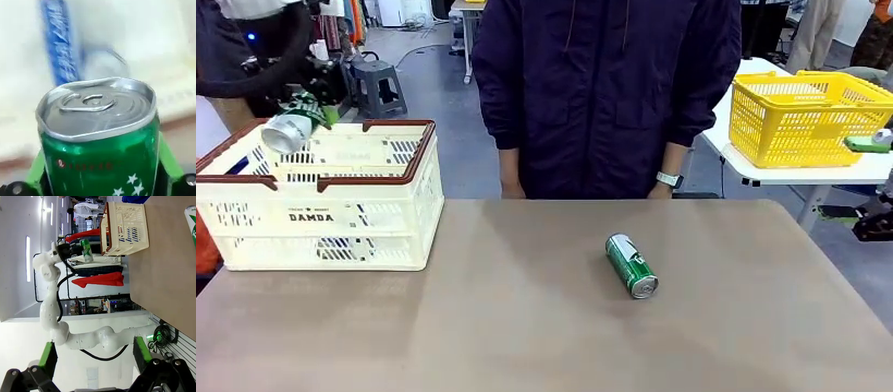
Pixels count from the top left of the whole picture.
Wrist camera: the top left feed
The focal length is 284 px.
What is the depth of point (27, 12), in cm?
42.7
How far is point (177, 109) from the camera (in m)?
0.259
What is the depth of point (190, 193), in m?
0.092
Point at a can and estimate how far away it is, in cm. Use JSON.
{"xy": [100, 154], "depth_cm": 9.8}
